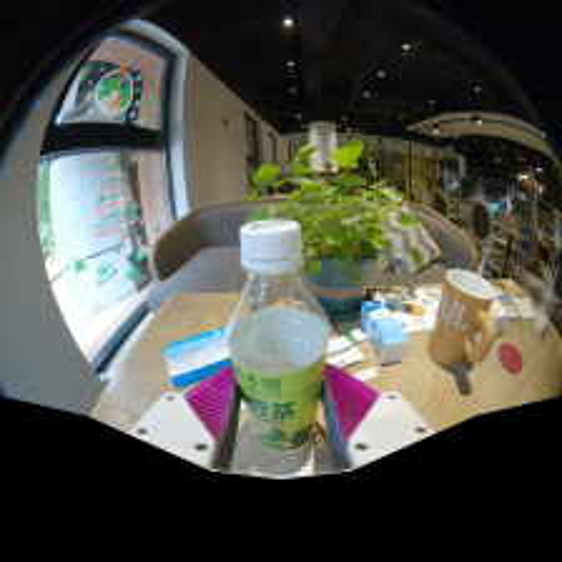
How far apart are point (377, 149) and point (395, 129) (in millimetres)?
861

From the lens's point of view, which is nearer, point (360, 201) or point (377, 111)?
point (360, 201)

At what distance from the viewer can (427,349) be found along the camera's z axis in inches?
11.04

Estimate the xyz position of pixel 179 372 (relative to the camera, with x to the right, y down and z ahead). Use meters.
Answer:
(-0.136, 0.122, 0.247)

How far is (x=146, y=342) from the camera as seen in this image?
0.34 meters

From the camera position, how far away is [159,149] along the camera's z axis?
1.14 m

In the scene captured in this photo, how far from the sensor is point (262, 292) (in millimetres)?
98

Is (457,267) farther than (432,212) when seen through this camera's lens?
No

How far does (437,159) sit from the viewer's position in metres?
4.35

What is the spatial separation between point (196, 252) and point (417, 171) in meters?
6.23

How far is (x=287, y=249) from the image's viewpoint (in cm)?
9.1

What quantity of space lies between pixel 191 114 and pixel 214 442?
78.49 inches

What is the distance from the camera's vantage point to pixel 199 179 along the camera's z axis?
1626mm

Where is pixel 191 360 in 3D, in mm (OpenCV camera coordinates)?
(-125, 110, 270)

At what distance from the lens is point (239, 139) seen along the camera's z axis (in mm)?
2628

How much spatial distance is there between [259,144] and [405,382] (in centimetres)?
460.6

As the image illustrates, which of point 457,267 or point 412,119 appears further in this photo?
point 412,119

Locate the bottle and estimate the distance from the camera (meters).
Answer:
[277, 352], 0.094 meters
